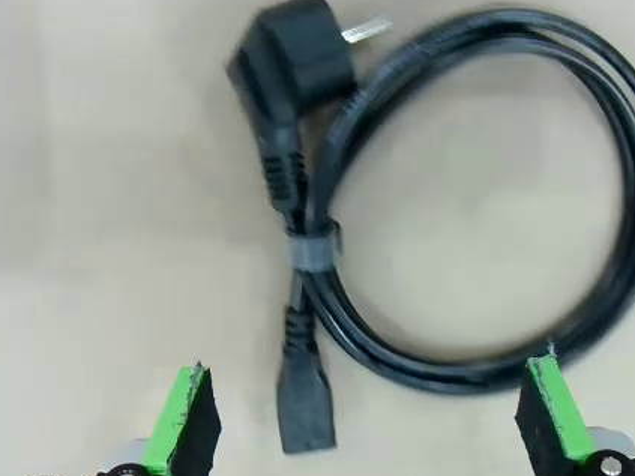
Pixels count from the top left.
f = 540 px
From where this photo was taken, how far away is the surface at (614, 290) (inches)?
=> 8.3 inches
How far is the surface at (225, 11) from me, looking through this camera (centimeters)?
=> 18.2 centimeters
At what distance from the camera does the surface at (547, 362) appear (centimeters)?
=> 12.9 centimeters
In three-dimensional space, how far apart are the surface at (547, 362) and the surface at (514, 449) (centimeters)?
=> 13.4 centimeters
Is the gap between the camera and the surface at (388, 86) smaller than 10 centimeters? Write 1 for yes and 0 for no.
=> 0
